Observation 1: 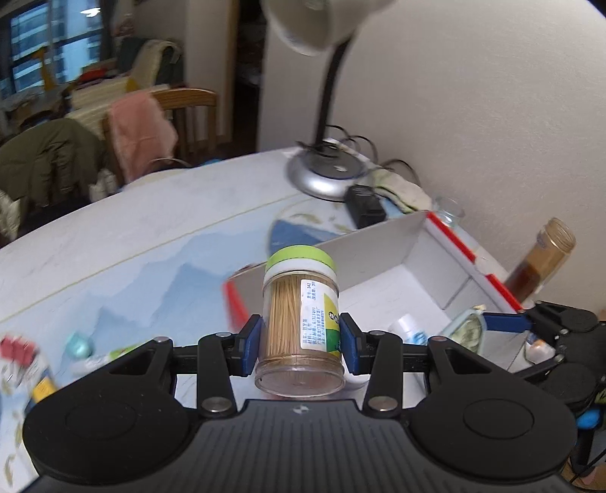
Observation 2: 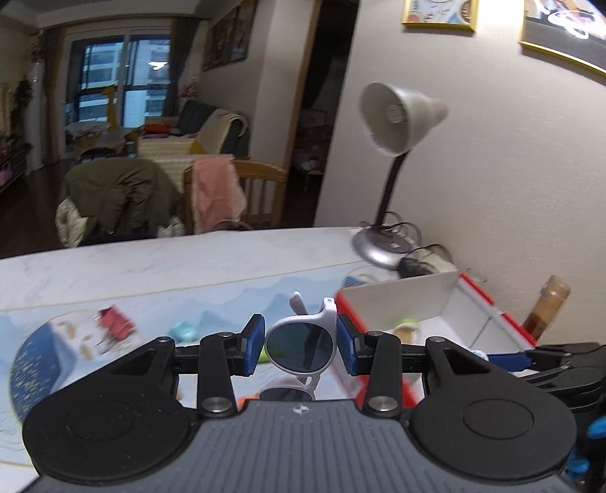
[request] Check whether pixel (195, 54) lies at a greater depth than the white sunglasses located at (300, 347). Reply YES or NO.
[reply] YES
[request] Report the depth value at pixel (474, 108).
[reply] approx. 610 millimeters
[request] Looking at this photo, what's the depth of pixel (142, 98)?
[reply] approx. 3575 millimeters
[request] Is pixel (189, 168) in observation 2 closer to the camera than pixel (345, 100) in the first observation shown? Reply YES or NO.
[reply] NO
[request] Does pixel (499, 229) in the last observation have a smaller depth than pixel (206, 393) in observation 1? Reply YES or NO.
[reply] NO
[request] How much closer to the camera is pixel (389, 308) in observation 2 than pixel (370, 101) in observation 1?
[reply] 217 millimeters
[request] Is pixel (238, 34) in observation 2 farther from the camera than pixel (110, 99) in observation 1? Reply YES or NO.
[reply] YES
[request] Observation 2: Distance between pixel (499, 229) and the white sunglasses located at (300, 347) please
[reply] approx. 724 millimeters
